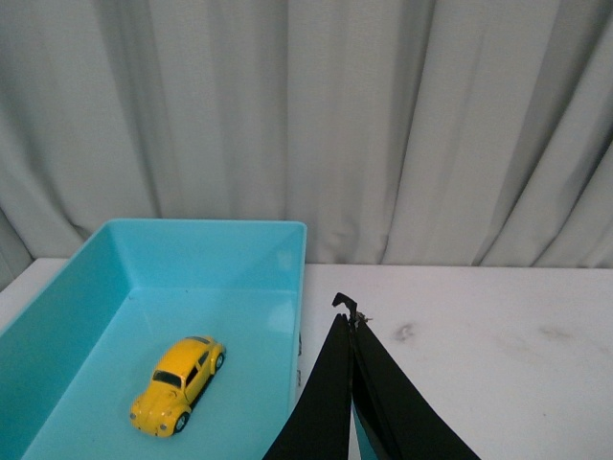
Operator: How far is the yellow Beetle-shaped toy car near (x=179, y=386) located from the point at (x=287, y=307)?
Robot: It's about 0.173 metres.
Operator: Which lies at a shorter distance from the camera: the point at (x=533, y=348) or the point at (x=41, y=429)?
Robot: Closer: the point at (x=41, y=429)
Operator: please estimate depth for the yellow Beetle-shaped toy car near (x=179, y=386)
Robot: About 0.336 metres from the camera.
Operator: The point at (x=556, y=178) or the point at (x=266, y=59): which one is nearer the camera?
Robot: Closer: the point at (x=266, y=59)
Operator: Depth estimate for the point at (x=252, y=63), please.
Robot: Its depth is about 0.391 metres.
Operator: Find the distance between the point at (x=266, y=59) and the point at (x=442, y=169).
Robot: They're about 0.229 metres apart.
